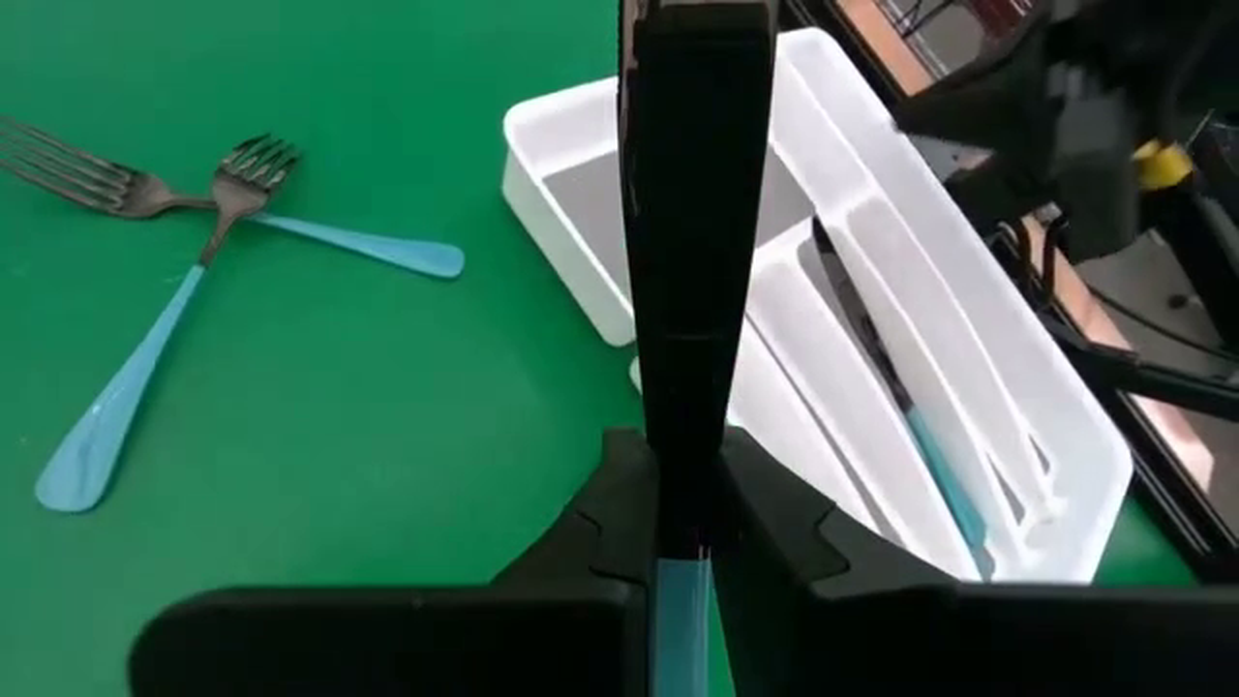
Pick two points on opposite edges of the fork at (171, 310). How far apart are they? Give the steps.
Actual span: about 16.7 cm
Edge pixels: (56, 510), (272, 138)
Apparent span = sqrt((272 - 56)^2 + (510 - 138)^2) = 430 px
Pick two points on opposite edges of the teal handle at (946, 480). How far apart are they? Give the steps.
Actual span: about 9.9 cm
Edge pixels: (909, 411), (982, 545)
Apparent span = sqrt((982 - 909)^2 + (545 - 411)^2) = 153 px
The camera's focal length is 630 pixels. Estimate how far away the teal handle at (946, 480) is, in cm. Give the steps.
Depth = focal length * actual span / apparent span = 630 * 9.9 / 153 = 40.8 cm
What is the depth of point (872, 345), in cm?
39.3
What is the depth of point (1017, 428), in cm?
42.0
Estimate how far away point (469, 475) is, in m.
0.269
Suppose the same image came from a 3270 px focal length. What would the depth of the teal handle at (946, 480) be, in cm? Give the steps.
Depth = focal length * actual span / apparent span = 3270 * 9.9 / 153 = 211.6 cm
